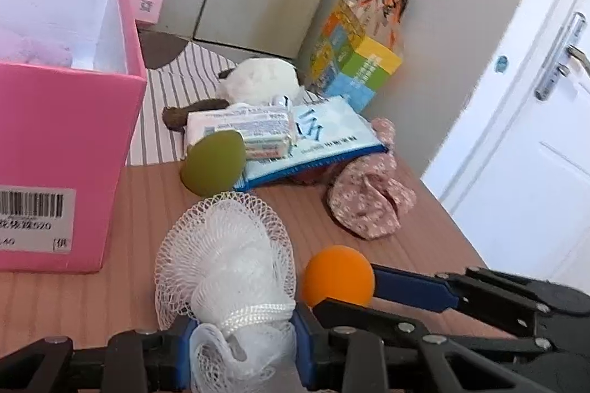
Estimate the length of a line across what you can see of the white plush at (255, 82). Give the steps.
Physical span ≈ 7.0 cm
Edge pixels: (221, 82), (298, 82)
Span in the image = 298 − 221 = 77 px
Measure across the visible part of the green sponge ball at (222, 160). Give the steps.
Physical span ≈ 4.8 cm
Edge pixels: (181, 175), (245, 153)
Span in the image = √((245 − 181)² + (175 − 153)²) = 68 px
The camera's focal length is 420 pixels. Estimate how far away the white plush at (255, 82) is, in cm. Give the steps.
Depth = focal length × physical span ÷ span in the image = 420 × 7.0 ÷ 77 = 38.2 cm
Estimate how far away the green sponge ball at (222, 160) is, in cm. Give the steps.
Depth = focal length × physical span ÷ span in the image = 420 × 4.8 ÷ 68 = 29.6 cm
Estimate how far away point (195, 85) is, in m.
0.438
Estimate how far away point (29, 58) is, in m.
0.307
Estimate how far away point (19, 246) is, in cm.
17.3
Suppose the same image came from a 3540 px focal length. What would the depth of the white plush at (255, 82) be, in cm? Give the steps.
Depth = focal length × physical span ÷ span in the image = 3540 × 7.0 ÷ 77 = 321.8 cm
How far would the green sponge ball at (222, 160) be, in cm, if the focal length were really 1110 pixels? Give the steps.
Depth = focal length × physical span ÷ span in the image = 1110 × 4.8 ÷ 68 = 78.4 cm
